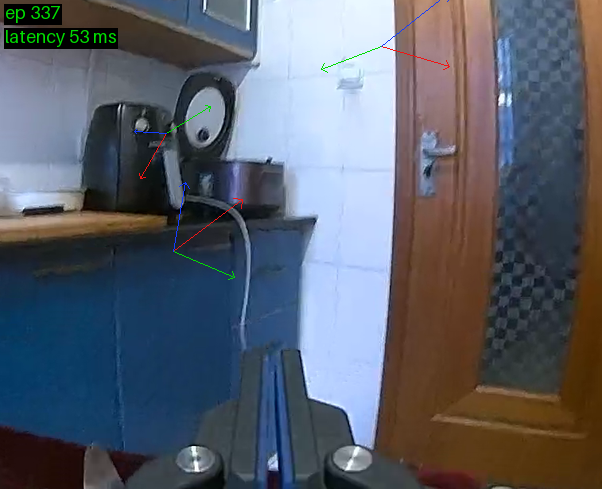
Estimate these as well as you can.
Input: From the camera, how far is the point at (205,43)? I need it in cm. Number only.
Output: 137
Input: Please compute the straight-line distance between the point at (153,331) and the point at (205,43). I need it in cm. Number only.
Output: 89
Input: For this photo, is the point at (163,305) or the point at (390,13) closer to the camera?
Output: point at (163,305)
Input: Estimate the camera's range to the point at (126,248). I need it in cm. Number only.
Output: 89
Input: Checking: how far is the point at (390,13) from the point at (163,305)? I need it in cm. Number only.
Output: 107
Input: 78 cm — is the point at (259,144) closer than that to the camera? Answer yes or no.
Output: No.
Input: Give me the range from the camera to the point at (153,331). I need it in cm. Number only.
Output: 98
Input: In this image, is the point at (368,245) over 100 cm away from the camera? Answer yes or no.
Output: Yes.
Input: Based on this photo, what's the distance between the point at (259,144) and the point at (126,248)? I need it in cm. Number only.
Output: 82
